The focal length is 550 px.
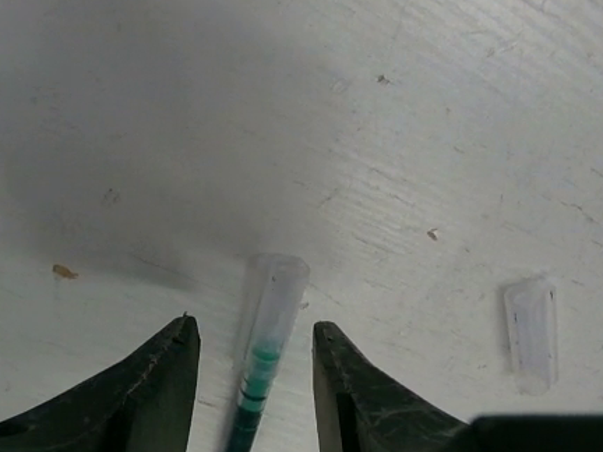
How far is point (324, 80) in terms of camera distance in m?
0.135

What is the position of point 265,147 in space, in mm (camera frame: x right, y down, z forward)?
(-9, -20, 141)

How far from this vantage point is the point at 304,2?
0.126 m

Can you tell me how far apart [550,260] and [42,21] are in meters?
0.150

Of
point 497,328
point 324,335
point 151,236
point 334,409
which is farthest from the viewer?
point 497,328

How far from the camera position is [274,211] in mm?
151

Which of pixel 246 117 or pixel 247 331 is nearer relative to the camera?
pixel 246 117

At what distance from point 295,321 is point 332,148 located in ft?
0.190

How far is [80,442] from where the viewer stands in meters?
0.064

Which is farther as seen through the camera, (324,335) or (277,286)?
(277,286)

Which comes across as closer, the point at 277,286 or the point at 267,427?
the point at 277,286

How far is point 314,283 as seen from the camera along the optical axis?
164 millimetres

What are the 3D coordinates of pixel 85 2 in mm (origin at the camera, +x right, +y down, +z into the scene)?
(-47, -49, 122)

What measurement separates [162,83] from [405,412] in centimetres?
9.3

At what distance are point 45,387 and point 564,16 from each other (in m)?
0.183

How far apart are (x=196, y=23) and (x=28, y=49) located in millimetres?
39

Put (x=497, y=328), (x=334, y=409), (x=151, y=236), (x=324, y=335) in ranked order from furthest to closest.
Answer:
(x=497, y=328)
(x=151, y=236)
(x=324, y=335)
(x=334, y=409)

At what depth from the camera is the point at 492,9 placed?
0.428ft

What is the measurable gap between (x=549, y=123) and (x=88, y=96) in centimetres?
11.5

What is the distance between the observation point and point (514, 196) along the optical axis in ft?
0.506

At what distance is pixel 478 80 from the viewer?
0.453 ft

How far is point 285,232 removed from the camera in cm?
15.4

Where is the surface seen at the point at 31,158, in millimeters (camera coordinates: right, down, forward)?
(-69, -17, 137)
